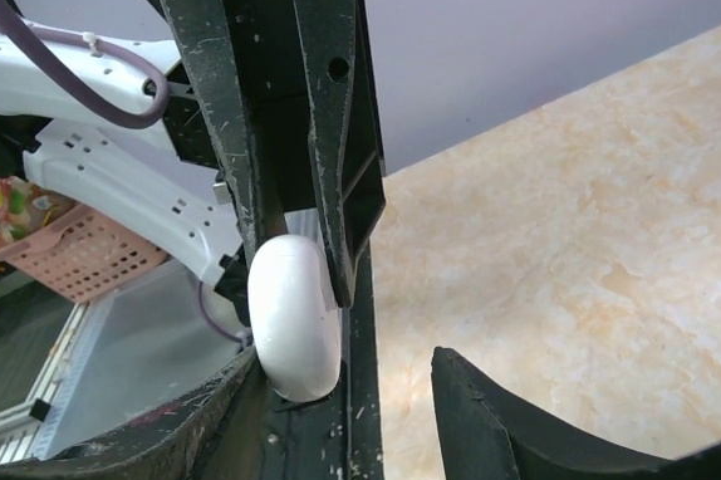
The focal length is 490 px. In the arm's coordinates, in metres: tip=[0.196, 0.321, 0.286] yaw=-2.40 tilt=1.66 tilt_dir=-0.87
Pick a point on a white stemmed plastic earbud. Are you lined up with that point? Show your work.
White stemmed plastic earbud: pixel (294, 310)
Spot straight below the gripper: (353, 357)
Gap right in the image ~ -0.002 m
Gap up in the image ~ -0.006 m (as if seen from straight overhead; perspective puts the point's pixel above the landing spot)
Image right, in the arm's axes = (cos(yaw), sin(yaw)) = (cos(-2.40), sin(-2.40)) = (-0.737, -0.675)
Image up, in the arm's axes = (-sin(yaw), cos(yaw)) = (0.675, -0.737)
Move = gap right * image right + gap up * image up = -0.002 * (-0.737, -0.675) + (-0.006) * (0.675, -0.737) = (-0.003, 0.006) m
Target = tip + move = (0.196, 0.321) + (-0.003, 0.006) = (0.193, 0.327) m
Length of the move = sqrt((-0.003)**2 + 0.006**2) = 0.007 m
Lined up (within 0.02 m)? 0.007 < 0.02, so yes
